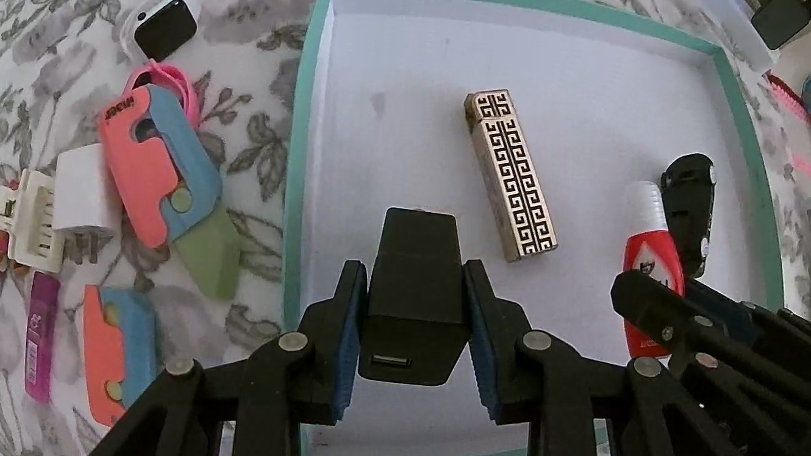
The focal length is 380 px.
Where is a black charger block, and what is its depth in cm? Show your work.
Location: (416, 306)
Endpoints: (368, 293), (468, 302)
Size in the image = √((468 - 368)² + (302 - 293)²) = 100 px
True size ≈ 2.7 cm
Depth = focal length · true size / size in the image = 380 · 2.7 / 100 = 10.3 cm
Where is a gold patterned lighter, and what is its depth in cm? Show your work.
Location: (512, 175)
Endpoints: (484, 180), (533, 166)
Size in the image = √((533 - 484)² + (180 - 166)²) = 51 px
True size ≈ 2.3 cm
Depth = focal length · true size / size in the image = 380 · 2.3 / 51 = 17.1 cm
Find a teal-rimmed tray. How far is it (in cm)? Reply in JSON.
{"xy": [292, 184], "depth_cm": 13.7}
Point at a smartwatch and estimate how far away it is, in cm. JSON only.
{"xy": [166, 33], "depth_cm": 16.9}
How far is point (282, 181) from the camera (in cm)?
16.6
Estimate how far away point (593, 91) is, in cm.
19.8
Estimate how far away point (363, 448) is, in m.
0.130
